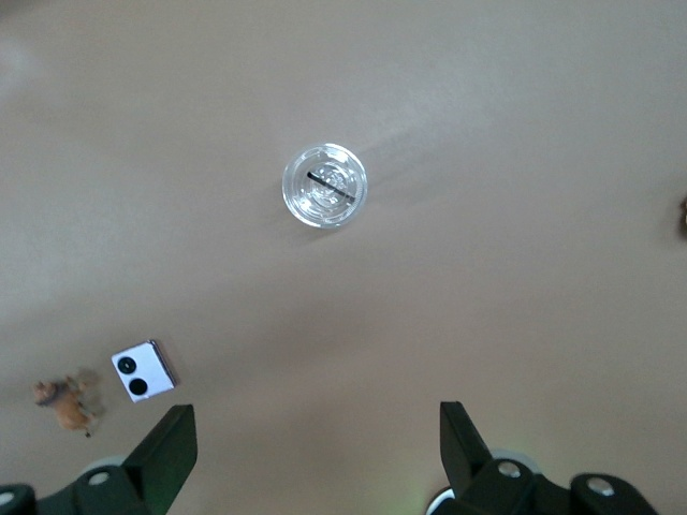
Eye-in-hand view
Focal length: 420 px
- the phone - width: 7.7cm
